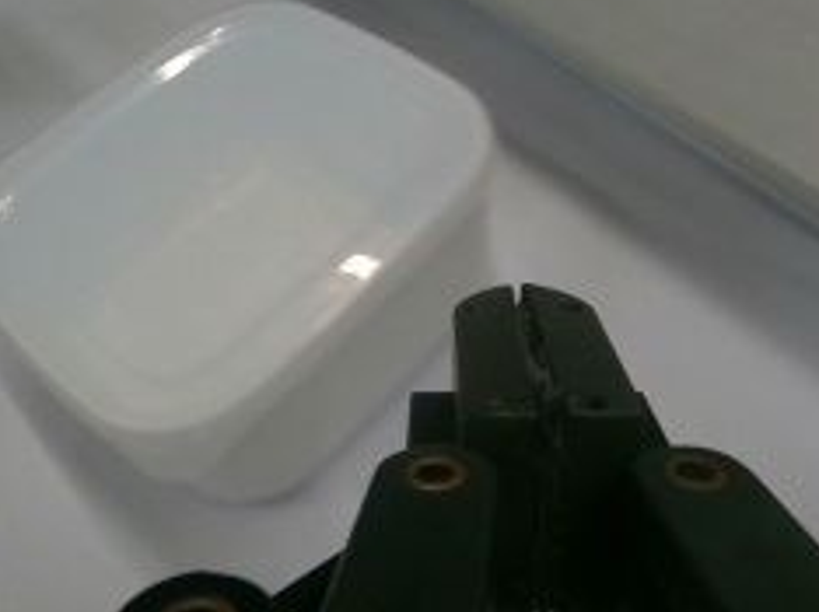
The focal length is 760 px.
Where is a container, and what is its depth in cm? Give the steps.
Pixel: (225, 229)
Opposite edges: (67, 406), (413, 60)
Size in pixels = √((413 − 67)² + (406 − 60)²) = 489 px
True size ≈ 12.3 cm
Depth = focal length × true size ÷ size in pixels = 760 × 12.3 ÷ 489 = 19.1 cm
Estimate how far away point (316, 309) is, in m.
0.170
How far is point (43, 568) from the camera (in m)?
0.213
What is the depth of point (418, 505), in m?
0.067
